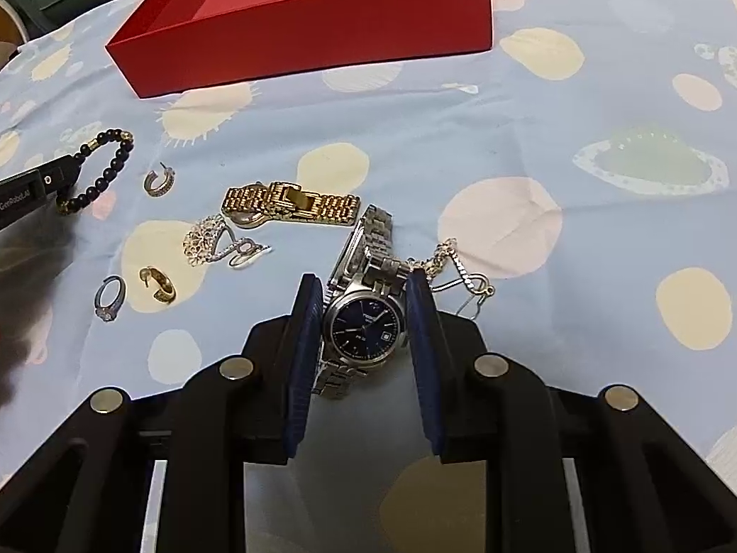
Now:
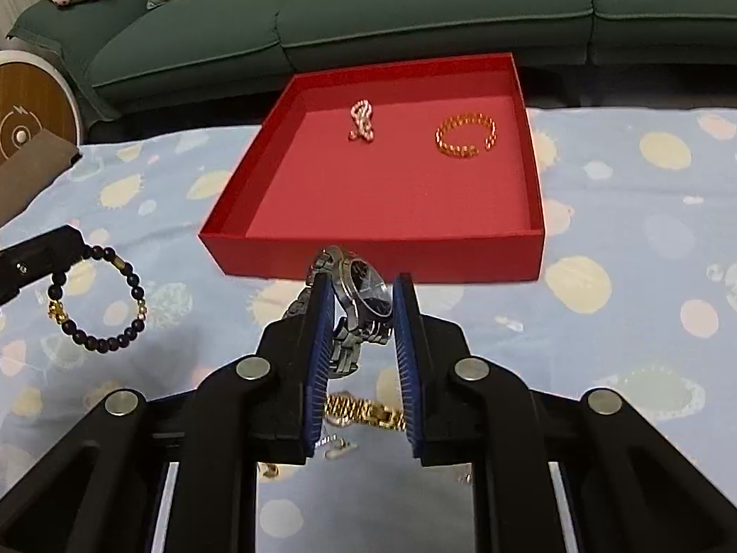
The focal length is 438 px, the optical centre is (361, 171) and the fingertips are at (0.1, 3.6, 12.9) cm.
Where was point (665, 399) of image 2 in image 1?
[676, 172]
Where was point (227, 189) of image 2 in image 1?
[142, 6]
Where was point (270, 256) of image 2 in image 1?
[182, 64]
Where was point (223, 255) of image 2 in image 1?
[135, 72]
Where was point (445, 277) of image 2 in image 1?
[382, 54]
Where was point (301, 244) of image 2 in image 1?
[213, 28]
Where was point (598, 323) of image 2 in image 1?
[573, 89]
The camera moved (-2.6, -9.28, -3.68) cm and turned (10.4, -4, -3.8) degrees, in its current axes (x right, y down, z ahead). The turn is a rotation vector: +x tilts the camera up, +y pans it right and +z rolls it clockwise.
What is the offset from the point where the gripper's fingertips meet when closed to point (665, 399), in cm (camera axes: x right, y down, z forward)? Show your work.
Same point in image 1: (676, 172)
Lens distortion: too large to triangulate
Depth by eye ≈ 17.7 cm
Right of the camera ≈ 17.1 cm
Down from the camera ≈ 12.9 cm
From the fingertips = (right, down, depth) − fingertips = (17.1, 12.9, 17.7) − (0.1, 3.6, 12.9) = (17.0, 9.3, 4.8) cm
Between the fingers? no
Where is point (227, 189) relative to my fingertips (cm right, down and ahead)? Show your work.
Same point in image 1: (142, 6)
Lens distortion: too large to triangulate
Depth by eye ≈ 34.4 cm
Right of the camera ≈ -10.9 cm
Down from the camera ≈ 1.5 cm
From the fingertips = (right, down, depth) − fingertips = (-10.9, 1.5, 34.4) − (0.1, 3.6, 12.9) = (-11.0, -2.1, 21.5) cm
Between the fingers? no
